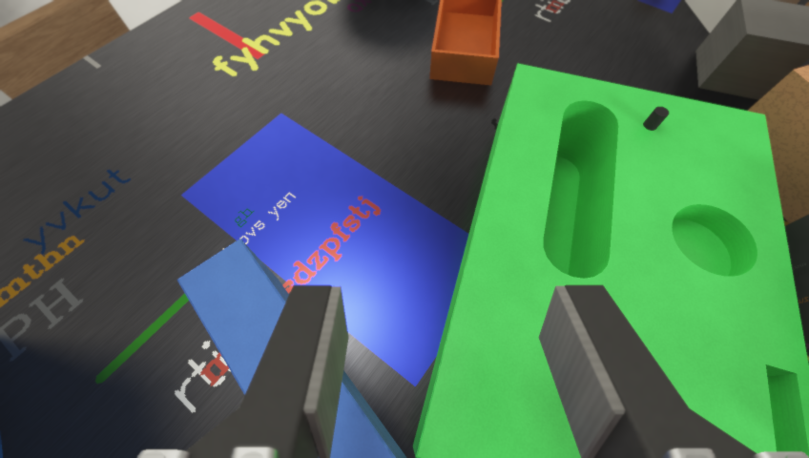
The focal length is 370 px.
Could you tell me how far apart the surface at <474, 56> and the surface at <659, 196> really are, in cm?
roughly 14.9 cm
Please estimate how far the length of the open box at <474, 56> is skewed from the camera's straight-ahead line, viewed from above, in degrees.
roughly 9°
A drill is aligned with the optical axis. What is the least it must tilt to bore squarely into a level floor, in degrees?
roughly 27°
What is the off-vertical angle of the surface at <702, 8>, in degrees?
roughly 0°
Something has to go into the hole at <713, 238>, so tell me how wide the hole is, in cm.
roughly 3.4 cm
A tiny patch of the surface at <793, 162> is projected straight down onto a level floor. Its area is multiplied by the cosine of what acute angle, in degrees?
roughly 90°
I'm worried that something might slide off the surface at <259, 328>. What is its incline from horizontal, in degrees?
roughly 0°
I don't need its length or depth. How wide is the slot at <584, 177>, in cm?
roughly 2.8 cm
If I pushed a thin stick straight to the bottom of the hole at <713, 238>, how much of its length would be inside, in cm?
roughly 1.4 cm
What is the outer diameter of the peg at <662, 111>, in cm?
roughly 0.7 cm
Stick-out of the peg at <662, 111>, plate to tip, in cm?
roughly 1.0 cm
